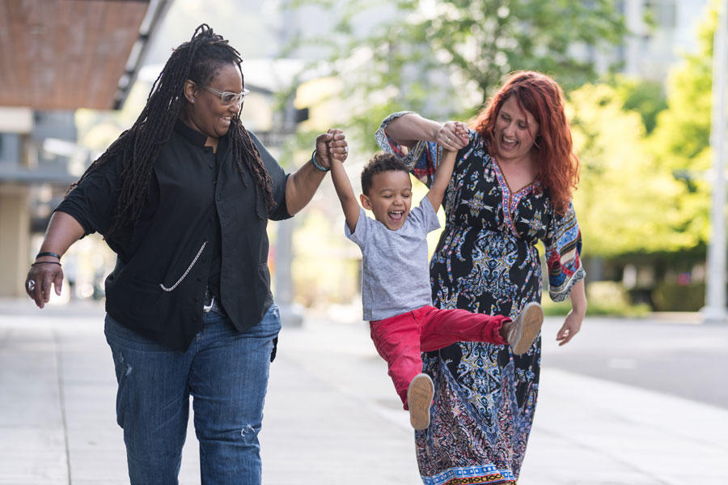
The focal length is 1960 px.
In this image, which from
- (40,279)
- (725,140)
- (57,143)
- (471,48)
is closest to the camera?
(40,279)

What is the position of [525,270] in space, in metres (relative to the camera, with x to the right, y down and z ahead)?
(0.66, 0.12, 7.99)

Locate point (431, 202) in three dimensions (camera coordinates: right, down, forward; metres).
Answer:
(0.26, -0.15, 7.62)

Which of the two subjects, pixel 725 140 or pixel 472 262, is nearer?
pixel 472 262

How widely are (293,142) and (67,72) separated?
3356 mm

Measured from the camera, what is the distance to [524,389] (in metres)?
8.06

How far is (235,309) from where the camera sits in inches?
256

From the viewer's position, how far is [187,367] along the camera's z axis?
21.7 feet

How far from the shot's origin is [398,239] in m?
7.31

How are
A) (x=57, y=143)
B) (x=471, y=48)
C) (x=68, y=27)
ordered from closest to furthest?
1. (x=68, y=27)
2. (x=471, y=48)
3. (x=57, y=143)

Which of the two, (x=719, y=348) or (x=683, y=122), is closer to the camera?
(x=719, y=348)

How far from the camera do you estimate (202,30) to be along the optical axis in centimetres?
690

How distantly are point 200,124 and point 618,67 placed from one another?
20149mm

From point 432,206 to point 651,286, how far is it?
72.8 meters

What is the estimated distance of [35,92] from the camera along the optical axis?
99.6 feet

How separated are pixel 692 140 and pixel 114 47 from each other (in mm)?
46869

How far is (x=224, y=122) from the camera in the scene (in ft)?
21.3

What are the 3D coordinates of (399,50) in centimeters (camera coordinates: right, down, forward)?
(50, -264, 2699)

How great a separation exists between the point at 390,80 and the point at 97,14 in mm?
6109

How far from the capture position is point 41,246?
6.28m

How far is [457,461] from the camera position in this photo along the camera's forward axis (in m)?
7.69

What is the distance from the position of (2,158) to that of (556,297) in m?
52.7

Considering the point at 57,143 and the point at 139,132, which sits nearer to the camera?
the point at 139,132
